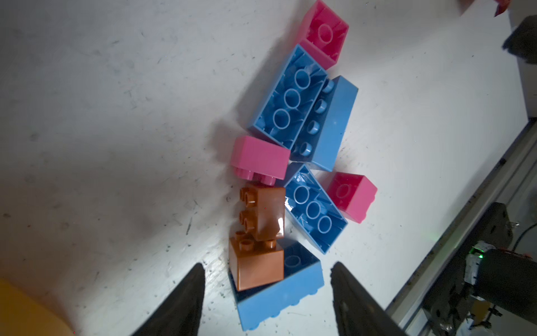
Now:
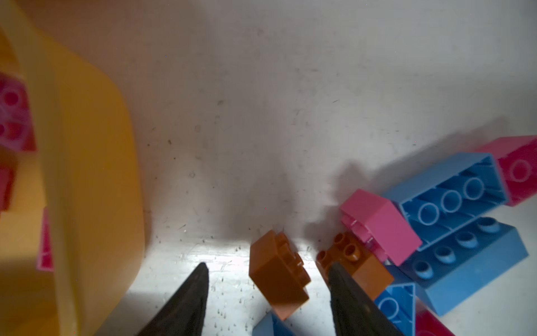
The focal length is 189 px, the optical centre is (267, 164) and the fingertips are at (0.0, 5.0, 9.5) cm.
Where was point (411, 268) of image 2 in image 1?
[300, 156]
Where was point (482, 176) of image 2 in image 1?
[303, 62]
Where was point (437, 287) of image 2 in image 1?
[317, 153]
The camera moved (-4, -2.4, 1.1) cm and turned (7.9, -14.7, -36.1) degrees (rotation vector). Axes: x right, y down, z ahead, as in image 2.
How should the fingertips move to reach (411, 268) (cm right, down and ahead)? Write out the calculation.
Match in image 1: (300, 156)
Lens distortion: small
Corrected for the turn = (300, 156) rotated by (-7.9, 14.7, 36.1) degrees = (341, 220)
Disparity in x = 341 - 411 = -70 px
Pixels from centre = 341 - 267 = 74 px
Depth = (focal length · move right - pixels from centre · move ahead) / disparity = (189 · (-4) - 74 · 1.1) / (-70) = (-756 - 81.4) / (-70) = -837.4 / (-70) = 12.0 cm
Right of the camera ≈ 9.2 cm
Down from the camera ≈ 6.3 cm
Offset = (right, down, depth) - fingertips = (9.2, 6.3, 12.0) - (0.0, 5.0, 9.5) = (9.2, 1.3, 2.5) cm
Would the fingertips close on that exact spot? no
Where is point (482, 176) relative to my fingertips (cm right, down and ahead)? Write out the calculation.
Match in image 1: (303, 62)
Lens distortion: small, but non-square pixels can throw off triangulation
Depth ≈ 11.9 cm
Right of the camera ≈ 13.7 cm
Down from the camera ≈ 0.7 cm
Offset = (right, down, depth) - fingertips = (13.7, 0.7, 11.9) - (0.0, 5.0, 9.5) = (13.7, -4.3, 2.4) cm
Would the fingertips close on that exact spot? no
